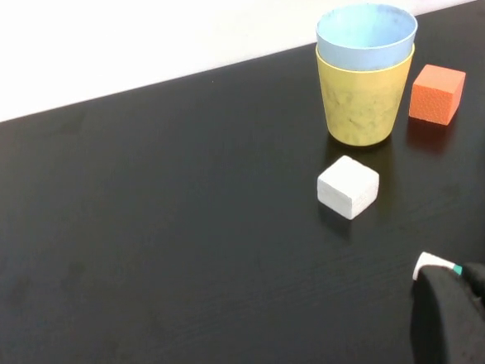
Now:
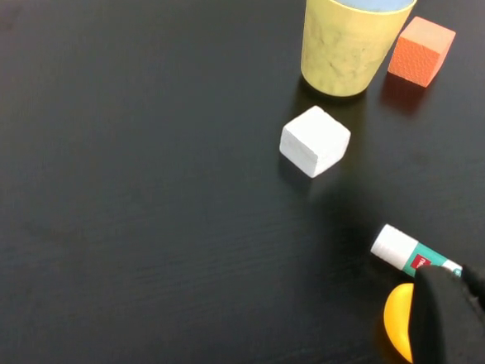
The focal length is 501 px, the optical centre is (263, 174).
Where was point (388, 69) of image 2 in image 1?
[409, 114]
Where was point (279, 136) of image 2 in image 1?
[316, 187]
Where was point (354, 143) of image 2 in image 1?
[385, 184]
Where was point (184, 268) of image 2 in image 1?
[245, 312]
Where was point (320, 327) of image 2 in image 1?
[375, 351]
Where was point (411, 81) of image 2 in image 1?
[432, 121]
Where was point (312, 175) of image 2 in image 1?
[350, 217]
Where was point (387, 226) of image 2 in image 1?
[423, 253]
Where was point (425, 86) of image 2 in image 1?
[447, 124]
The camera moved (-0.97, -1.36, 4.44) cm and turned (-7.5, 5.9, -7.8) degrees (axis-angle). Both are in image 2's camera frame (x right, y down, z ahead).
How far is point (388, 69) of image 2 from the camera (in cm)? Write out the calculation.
Same point in image 1: (409, 114)
Lens distortion: small
Without the rotation = (409, 114) rotated by (7.5, -5.9, 7.8) degrees = (368, 66)
Shift in x = 368 − 388 = -20 px
Pixels from centre = 368 − 263 = 105 px
Depth = (focal length × move right − pixels from centre × move ahead) ÷ shift = (501 × (-0.97) − 105 × 4.44) ÷ (-20) = (-485.97 − 466.2) ÷ (-20) = -952.17 ÷ (-20) = 47.6 cm
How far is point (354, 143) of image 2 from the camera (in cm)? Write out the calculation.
Same point in image 1: (385, 184)
Lens distortion: small
Without the rotation = (385, 184) rotated by (7.5, -5.9, 7.8) degrees = (334, 132)
Shift in x = 334 − 354 = -20 px
Pixels from centre = 334 − 263 = 71 px
Depth = (focal length × move right − pixels from centre × move ahead) ÷ shift = (501 × (-0.97) − 71 × 4.44) ÷ (-20) = (-485.97 − 315.24) ÷ (-20) = -801.21 ÷ (-20) = 40.1 cm
